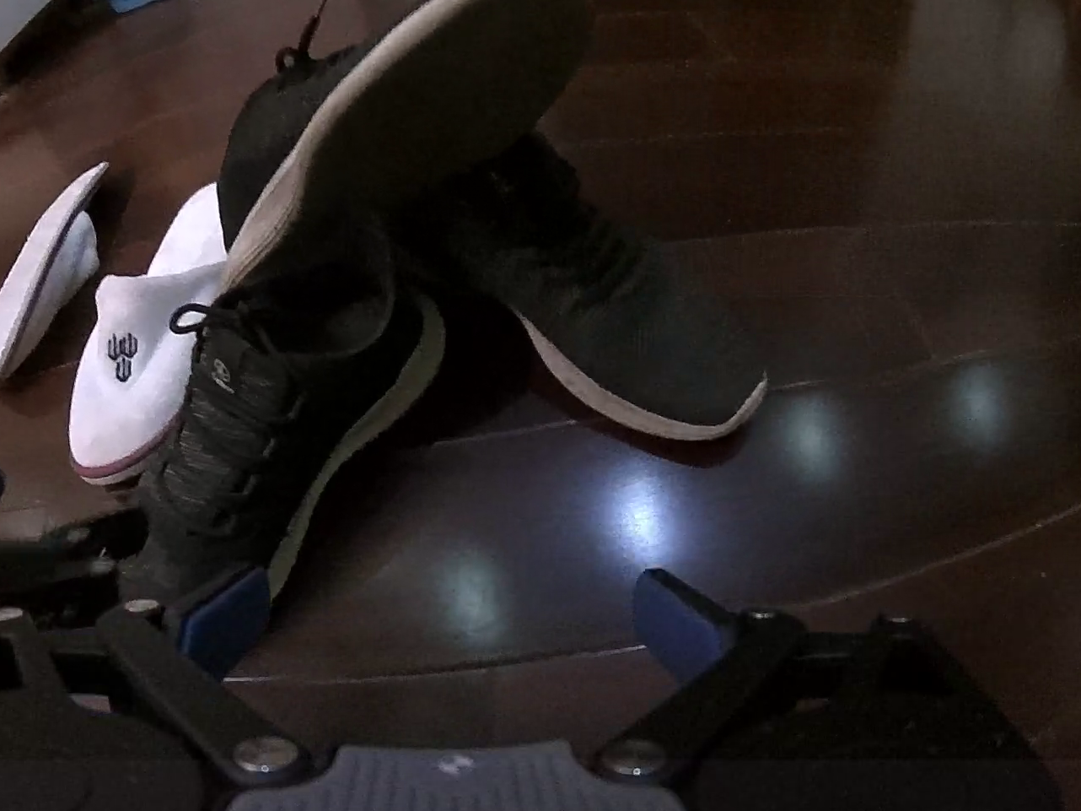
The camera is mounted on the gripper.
After mirroring the image top-to-bottom, which would appear higher, the black sneaker located at (363,126) or the white slipper located at (130,385)?
the white slipper

With focus locked on the white slipper located at (130,385), does the black sneaker located at (363,126) sit in front of the focus or behind the focus?
in front of the focus

Which half of the photo could you skip when looking for the white slipper located at (130,385), left or right?
right

To help someone find the white slipper located at (130,385), should I tell them to look left of the black sneaker located at (363,126) in the image?
yes

If a cover slid in from the right edge of the image, would the black sneaker located at (363,126) be hidden after or before the black shoe located at (654,354)?
after

Suppose a cable pulls the black sneaker located at (363,126) and the white slipper located at (130,385) toward the lens at the same speed. Does the black sneaker located at (363,126) arrive first?
yes

